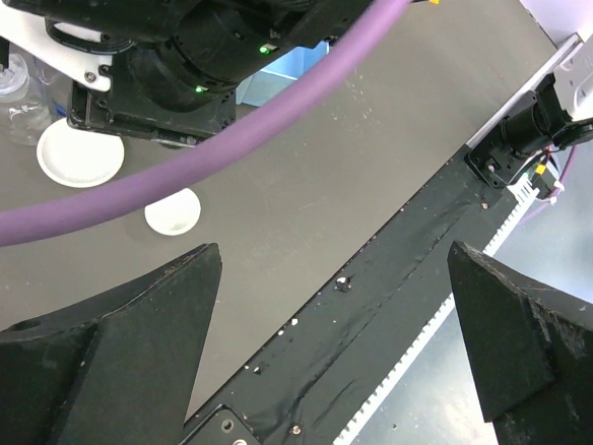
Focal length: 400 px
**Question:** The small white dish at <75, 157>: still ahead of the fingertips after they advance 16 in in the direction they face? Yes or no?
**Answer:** no

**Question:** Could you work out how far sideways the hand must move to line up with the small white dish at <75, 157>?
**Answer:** About 0.229 m left.

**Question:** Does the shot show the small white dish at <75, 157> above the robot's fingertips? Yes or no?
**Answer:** Yes.

